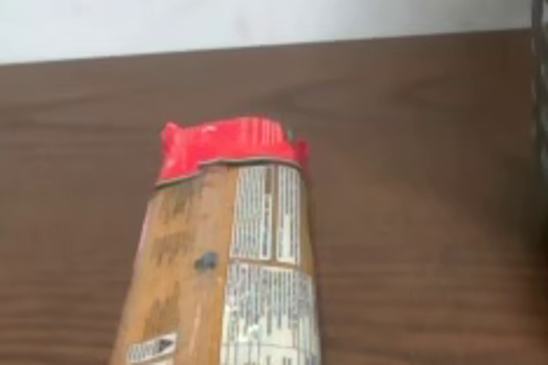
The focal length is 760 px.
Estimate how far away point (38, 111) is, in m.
0.56
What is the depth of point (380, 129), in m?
0.50
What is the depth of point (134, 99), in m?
0.57
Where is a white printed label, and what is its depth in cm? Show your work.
Position in the image: (272, 347)
Edges: (223, 339), (319, 346)
Size in the image = √((319 − 223)² + (346 − 339)²) = 96 px
Real size ≈ 3.9 cm
Depth = focal length × real size ÷ size in the image = 760 × 3.9 ÷ 96 = 30.9 cm
